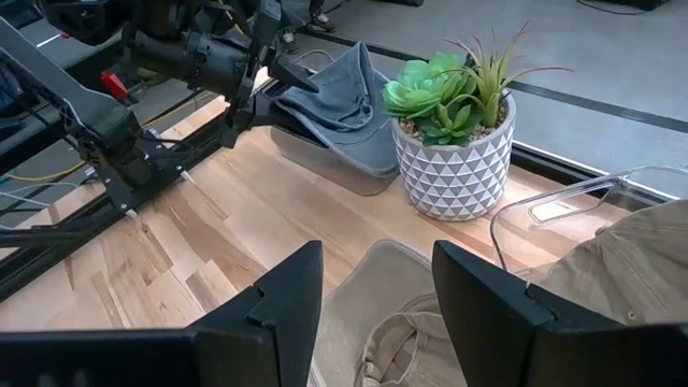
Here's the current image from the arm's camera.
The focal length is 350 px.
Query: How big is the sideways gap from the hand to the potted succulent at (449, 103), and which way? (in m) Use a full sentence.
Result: Taken left-right from the claw, the potted succulent at (449, 103) is located 0.089 m to the right.
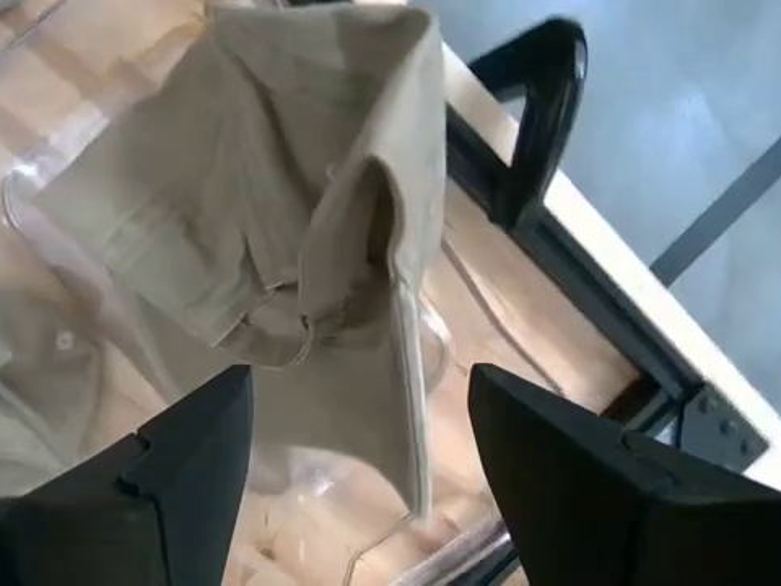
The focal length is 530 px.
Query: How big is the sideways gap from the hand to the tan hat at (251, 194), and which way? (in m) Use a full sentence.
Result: Taken left-right from the claw, the tan hat at (251, 194) is located 0.042 m to the left.
